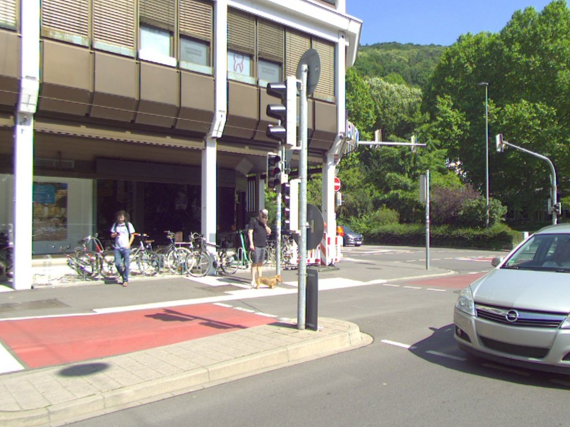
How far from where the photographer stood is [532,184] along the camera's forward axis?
249 feet

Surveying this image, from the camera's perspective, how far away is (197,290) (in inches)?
432

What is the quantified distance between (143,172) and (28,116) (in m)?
4.61

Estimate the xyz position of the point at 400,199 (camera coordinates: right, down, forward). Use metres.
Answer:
(11.34, -1.30, 47.73)

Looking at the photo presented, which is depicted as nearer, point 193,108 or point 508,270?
point 508,270

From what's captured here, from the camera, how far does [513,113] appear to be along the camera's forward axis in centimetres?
6812

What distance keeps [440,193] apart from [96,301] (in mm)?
30895

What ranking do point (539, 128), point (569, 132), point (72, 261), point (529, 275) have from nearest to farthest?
point (529, 275) < point (72, 261) < point (569, 132) < point (539, 128)

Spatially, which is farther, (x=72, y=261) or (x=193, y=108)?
(x=193, y=108)

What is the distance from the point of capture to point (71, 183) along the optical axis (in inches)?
583

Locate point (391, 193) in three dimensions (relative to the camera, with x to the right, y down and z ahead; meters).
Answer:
(10.12, -1.83, 46.18)

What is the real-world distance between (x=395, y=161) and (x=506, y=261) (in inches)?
1673

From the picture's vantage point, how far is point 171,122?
501 inches

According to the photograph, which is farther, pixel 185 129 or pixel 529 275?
pixel 185 129

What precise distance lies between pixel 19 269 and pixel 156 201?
14952mm

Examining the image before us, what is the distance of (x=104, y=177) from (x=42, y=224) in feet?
7.07

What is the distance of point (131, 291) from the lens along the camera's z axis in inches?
416

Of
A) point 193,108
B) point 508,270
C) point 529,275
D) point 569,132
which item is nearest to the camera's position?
point 529,275

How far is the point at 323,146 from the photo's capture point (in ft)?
53.3

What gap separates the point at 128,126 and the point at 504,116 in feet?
218

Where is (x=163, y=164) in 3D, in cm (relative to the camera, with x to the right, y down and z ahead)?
(-385, -149, 1563)

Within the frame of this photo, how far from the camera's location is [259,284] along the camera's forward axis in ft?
38.7

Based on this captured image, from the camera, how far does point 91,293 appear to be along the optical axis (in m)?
10.3
